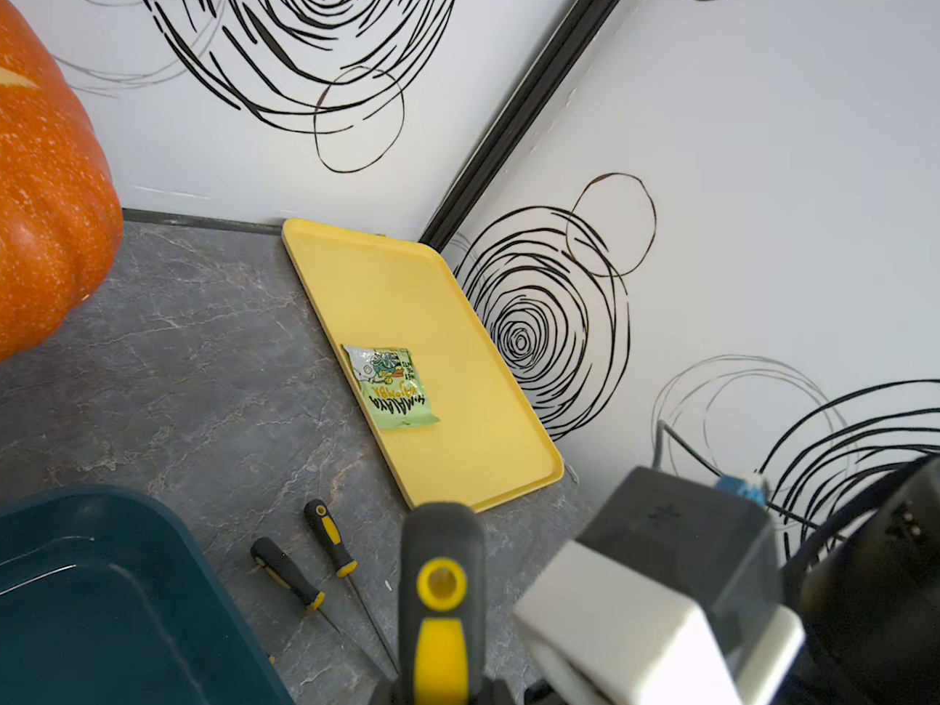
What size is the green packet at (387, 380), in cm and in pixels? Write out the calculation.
True size ≈ 9.0 cm
Endpoints: (375, 348), (407, 427)
Size in pixels = √((407 − 375)² + (427 − 348)²) = 85 px
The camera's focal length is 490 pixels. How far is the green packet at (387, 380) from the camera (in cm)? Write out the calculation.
Depth = focal length × true size ÷ size in pixels = 490 × 9.0 ÷ 85 = 51.9 cm
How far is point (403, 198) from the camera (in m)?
0.697
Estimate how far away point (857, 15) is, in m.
0.457
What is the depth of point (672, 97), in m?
0.564
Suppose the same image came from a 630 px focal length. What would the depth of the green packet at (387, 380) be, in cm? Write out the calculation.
Depth = focal length × true size ÷ size in pixels = 630 × 9.0 ÷ 85 = 66.7 cm
